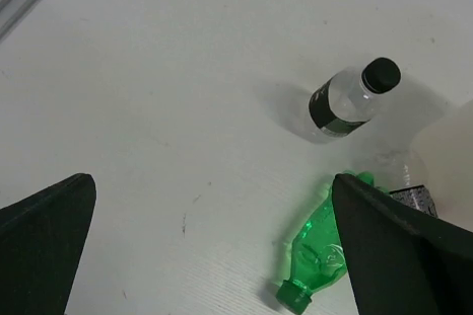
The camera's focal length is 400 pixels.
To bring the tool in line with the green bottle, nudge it right.
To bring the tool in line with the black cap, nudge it right.
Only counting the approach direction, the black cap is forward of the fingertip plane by 19.1cm.
